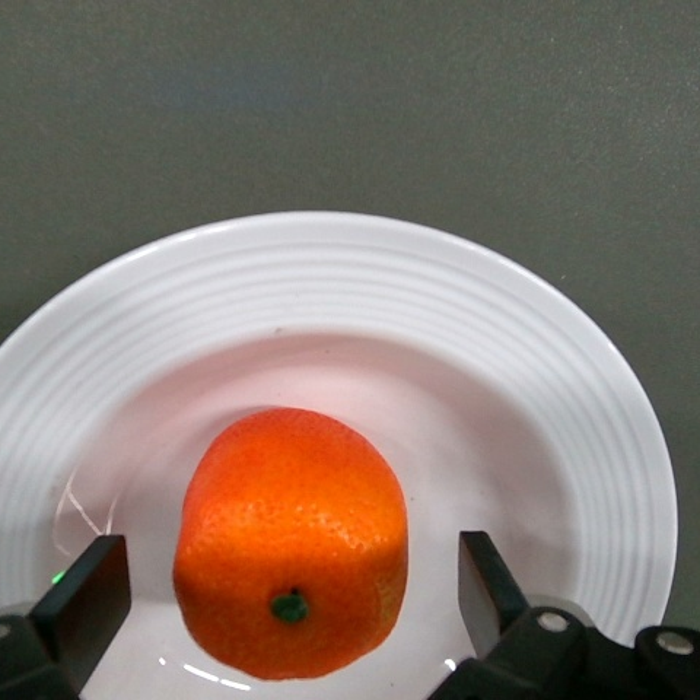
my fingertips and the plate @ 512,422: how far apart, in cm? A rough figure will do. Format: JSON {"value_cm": 8}
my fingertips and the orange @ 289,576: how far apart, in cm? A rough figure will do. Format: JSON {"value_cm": 4}
